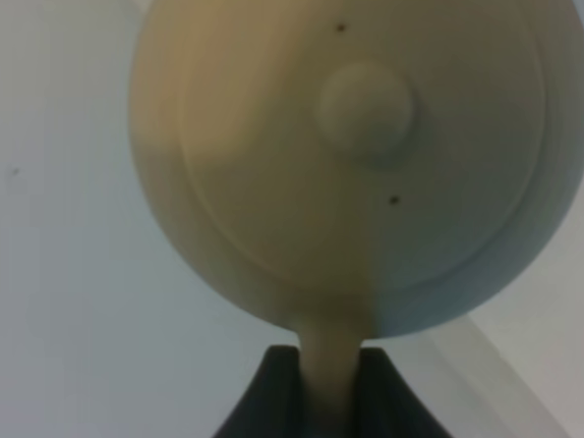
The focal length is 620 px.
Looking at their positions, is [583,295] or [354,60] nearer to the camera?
[354,60]

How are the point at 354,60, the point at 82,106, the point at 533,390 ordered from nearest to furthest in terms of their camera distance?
1. the point at 354,60
2. the point at 82,106
3. the point at 533,390

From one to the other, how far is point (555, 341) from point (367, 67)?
243mm

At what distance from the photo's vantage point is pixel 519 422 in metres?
0.34

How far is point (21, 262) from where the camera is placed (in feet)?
0.87

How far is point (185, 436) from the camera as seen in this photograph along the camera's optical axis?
1.087 ft

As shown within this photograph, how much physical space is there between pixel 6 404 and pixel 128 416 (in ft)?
0.18

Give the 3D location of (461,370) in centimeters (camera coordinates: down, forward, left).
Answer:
(7.9, 32.8, -8.9)

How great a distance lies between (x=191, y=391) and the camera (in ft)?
1.05

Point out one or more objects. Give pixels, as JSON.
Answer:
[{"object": "brown teapot", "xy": [366, 140]}]

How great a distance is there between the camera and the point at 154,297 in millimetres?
291

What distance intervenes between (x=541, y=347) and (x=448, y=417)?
0.241ft

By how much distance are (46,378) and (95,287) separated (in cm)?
5.1

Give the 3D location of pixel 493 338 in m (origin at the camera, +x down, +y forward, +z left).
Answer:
(0.060, 0.312, -0.101)

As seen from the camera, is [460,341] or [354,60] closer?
[354,60]

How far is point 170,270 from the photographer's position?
288 mm

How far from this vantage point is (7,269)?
26.5 cm

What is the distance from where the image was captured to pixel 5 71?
9.31 inches
